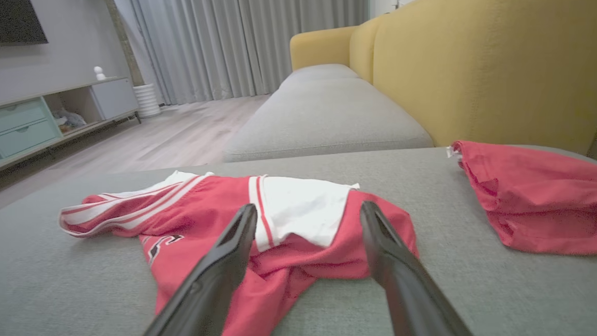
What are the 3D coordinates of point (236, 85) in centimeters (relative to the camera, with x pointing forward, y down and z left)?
(373.5, -115.5, 86.6)

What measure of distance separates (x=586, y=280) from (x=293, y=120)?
0.661 m

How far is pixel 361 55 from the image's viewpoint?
6.008 ft

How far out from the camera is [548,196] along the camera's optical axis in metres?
0.210

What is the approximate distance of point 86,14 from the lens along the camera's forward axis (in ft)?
8.974

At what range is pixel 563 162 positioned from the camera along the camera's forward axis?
0.839ft

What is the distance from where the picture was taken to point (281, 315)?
0.181 metres

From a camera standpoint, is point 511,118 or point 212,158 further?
point 212,158

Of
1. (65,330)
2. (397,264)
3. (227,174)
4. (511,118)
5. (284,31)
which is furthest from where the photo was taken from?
(284,31)

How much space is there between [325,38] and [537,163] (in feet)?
8.874

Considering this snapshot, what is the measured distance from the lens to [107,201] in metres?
0.297

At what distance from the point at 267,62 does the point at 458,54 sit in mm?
3344

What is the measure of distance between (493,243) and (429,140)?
0.465 meters

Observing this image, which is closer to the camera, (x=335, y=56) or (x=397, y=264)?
(x=397, y=264)

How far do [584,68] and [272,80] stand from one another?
3.501 m

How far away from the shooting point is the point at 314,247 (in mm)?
200

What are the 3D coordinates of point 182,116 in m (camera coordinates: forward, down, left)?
(3.020, -0.591, 1.335)

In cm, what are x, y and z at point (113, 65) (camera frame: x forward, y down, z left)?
(303.4, -117.7, 212.7)

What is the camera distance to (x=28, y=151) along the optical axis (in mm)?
1762

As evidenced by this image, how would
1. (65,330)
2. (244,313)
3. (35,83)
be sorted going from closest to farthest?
1. (244,313)
2. (65,330)
3. (35,83)

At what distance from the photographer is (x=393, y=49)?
1.083m

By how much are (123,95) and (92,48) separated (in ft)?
2.190

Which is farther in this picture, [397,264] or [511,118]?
[511,118]
